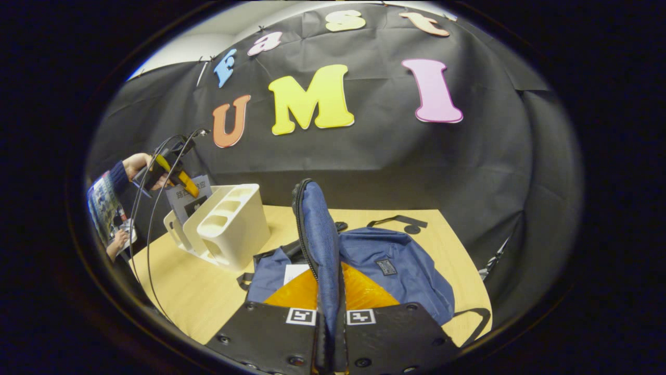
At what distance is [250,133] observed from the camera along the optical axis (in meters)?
0.670

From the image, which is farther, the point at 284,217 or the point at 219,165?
the point at 219,165

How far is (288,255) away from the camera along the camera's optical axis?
37.3cm

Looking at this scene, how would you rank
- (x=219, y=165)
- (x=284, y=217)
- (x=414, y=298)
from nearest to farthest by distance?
(x=414, y=298) < (x=284, y=217) < (x=219, y=165)

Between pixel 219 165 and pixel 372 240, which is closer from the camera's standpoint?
pixel 372 240

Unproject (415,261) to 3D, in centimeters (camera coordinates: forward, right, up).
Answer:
(30.7, 17.8, -13.7)

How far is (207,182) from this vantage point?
0.502m

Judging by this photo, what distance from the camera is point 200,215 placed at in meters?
0.414

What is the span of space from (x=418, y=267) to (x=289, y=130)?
2.195 feet

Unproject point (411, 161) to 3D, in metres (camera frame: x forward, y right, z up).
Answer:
(0.496, 0.263, 0.154)

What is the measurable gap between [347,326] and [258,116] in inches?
32.45

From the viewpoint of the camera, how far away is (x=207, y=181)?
502mm

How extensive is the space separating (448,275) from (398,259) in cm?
13.9

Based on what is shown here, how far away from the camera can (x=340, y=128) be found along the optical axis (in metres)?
0.540

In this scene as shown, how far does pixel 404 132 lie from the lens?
0.462 metres

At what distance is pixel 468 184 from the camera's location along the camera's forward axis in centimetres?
44.3

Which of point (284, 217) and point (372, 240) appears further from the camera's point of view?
point (284, 217)

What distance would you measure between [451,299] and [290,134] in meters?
0.754

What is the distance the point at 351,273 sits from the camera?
0.405 feet

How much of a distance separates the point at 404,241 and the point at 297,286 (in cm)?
32.1

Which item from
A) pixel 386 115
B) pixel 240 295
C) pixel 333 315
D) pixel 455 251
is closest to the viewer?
pixel 333 315

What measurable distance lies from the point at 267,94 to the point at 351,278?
808 millimetres

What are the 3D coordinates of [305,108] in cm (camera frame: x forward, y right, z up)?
(55.3, -9.6, 40.5)
